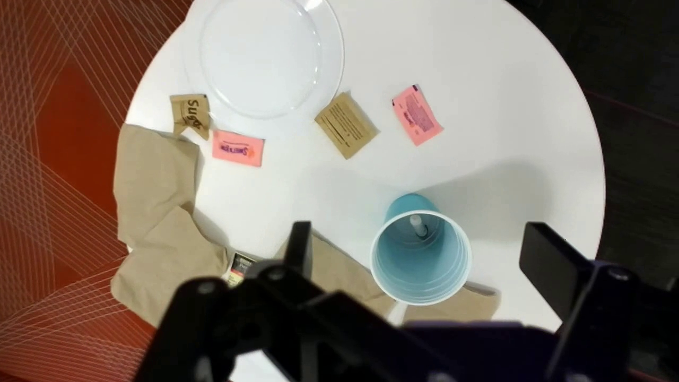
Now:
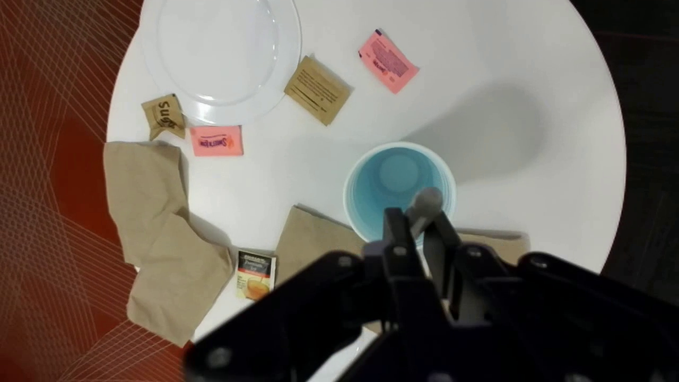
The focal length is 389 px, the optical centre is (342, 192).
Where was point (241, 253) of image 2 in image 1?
[237, 256]
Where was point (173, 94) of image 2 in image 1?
[204, 95]
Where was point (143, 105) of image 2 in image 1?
[171, 97]
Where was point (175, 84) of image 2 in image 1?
[209, 86]
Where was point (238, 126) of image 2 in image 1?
[262, 140]
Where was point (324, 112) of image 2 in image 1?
[347, 146]
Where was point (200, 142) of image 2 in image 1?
[221, 146]
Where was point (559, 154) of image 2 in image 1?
hidden
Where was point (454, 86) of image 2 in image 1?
[470, 152]
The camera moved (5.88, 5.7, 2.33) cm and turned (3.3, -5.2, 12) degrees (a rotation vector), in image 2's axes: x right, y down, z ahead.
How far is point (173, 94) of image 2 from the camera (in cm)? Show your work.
Same point in image 1: (204, 95)
Lens distortion: small
With the camera's turn undone = (204, 95) rotated by (-3.3, 5.2, -12) degrees = (230, 147)
Shift in x = 230 - 173 = 57 px
Pixels from centre = 230 - 342 = -112 px
Depth = (focal length * move right - pixels from centre * move ahead) / shift = (389 * 5.88 - (-112) * 2.33) / 57 = (2287.32 - (-260.96)) / 57 = 2548.28 / 57 = 44.7 cm
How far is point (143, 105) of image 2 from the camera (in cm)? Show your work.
Same point in image 1: (171, 97)
Lens distortion: small
With the camera's turn undone = (171, 97) rotated by (-3.3, 5.2, -12) degrees = (200, 155)
Shift in x = 200 - 143 = 57 px
Pixels from centre = 200 - 342 = -142 px
Depth = (focal length * move right - pixels from centre * move ahead) / shift = (389 * 5.88 - (-142) * 2.33) / 57 = (2287.32 - (-330.86)) / 57 = 2618.18 / 57 = 45.9 cm
